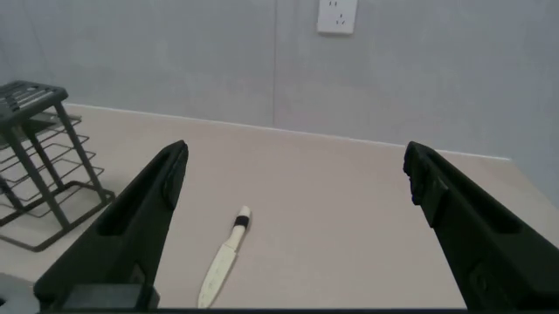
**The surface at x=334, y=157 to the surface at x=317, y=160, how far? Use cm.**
3.8 cm

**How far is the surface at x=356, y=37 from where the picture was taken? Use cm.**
67.1 cm

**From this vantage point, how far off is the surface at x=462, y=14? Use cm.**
59.8 cm

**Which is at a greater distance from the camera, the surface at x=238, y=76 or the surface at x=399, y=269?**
the surface at x=238, y=76

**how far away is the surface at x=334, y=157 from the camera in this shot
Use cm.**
61.7 cm

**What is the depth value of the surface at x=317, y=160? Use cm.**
61.0 cm

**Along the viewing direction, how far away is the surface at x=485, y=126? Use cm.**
70.0 cm

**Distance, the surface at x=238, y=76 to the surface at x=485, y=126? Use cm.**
64.8 cm

